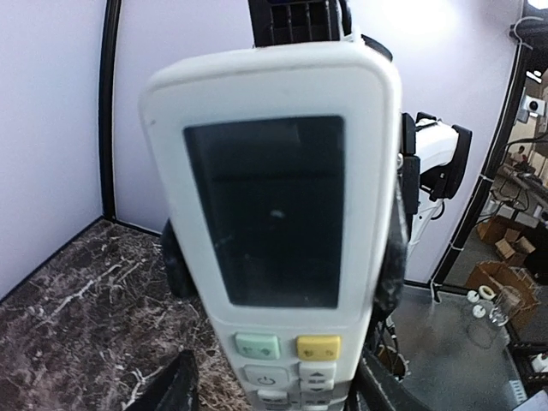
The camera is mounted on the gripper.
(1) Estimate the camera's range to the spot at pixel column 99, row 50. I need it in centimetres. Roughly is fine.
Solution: I'd estimate 63 centimetres.
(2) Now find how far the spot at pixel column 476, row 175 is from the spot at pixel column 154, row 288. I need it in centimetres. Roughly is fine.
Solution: approx 81 centimetres
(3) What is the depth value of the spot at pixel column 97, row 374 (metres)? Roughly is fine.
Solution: Depth: 0.39 metres.
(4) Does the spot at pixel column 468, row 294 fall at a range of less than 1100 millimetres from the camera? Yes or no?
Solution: yes
